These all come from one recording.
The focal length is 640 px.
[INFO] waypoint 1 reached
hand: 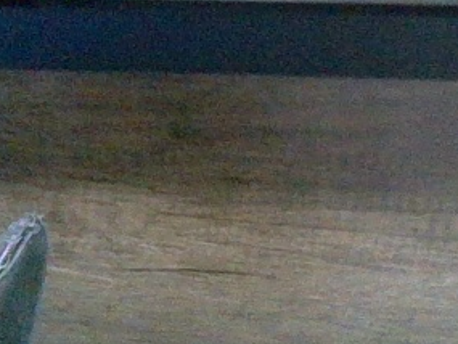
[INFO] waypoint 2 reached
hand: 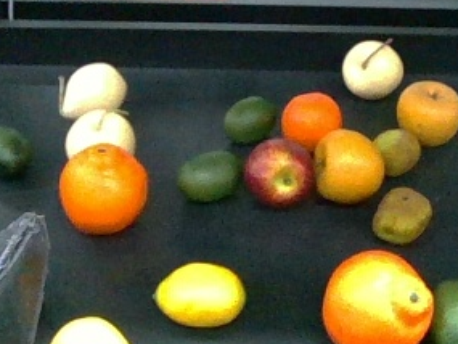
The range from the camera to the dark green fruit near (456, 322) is 22.3 in.
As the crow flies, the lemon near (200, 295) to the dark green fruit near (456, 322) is 9.0 in.
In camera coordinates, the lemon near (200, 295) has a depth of 23.9 in.
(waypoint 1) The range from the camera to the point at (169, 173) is 10.3 in.
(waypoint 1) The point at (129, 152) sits 10.2 in from the camera.
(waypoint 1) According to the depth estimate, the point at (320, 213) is 10.5 in from the camera.
